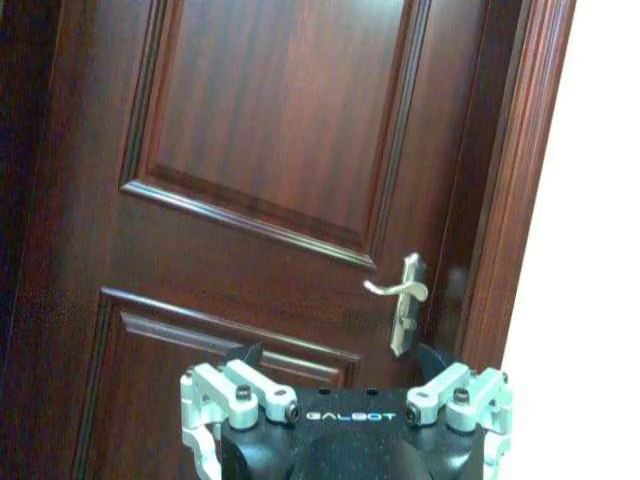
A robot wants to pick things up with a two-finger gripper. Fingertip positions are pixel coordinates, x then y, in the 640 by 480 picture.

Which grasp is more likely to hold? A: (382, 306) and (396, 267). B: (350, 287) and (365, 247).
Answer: A

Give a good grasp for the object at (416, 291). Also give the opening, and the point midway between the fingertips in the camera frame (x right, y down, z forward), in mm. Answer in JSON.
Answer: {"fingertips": [[389, 299], [392, 274]], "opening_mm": 34, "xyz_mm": [118, 57, 585]}

